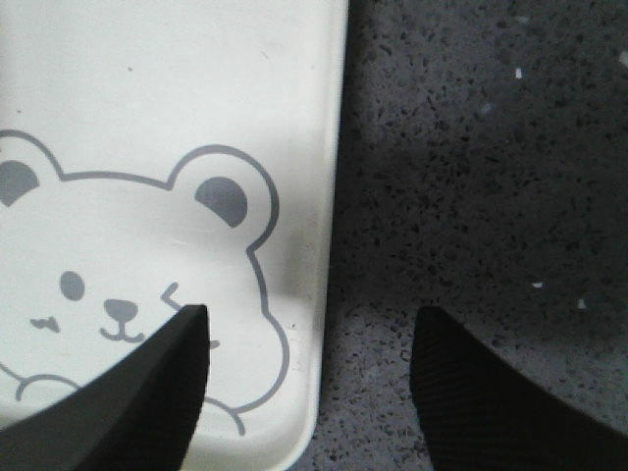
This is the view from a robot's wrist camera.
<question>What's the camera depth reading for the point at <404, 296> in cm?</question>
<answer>~15.4 centimetres.</answer>
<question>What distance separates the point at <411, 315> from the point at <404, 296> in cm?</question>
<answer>~0.7 centimetres.</answer>
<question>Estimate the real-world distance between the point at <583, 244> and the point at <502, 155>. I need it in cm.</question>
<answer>~3.5 centimetres.</answer>
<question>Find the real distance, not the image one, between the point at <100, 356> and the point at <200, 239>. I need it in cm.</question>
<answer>~5.9 centimetres.</answer>
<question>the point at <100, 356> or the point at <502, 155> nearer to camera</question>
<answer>The point at <502, 155>.</answer>
